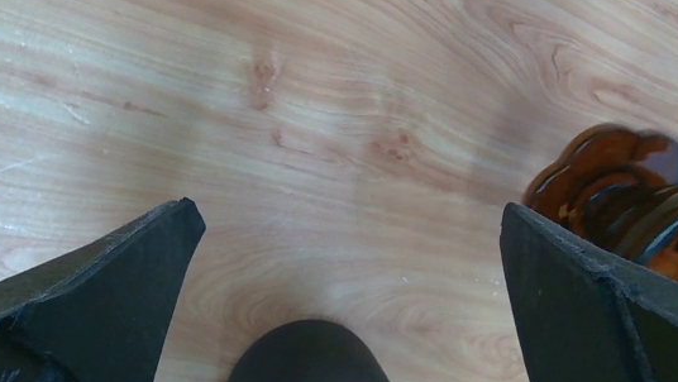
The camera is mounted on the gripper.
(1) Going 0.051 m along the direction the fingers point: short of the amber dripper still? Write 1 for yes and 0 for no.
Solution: 1
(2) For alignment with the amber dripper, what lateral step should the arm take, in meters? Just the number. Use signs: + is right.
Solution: 0.127
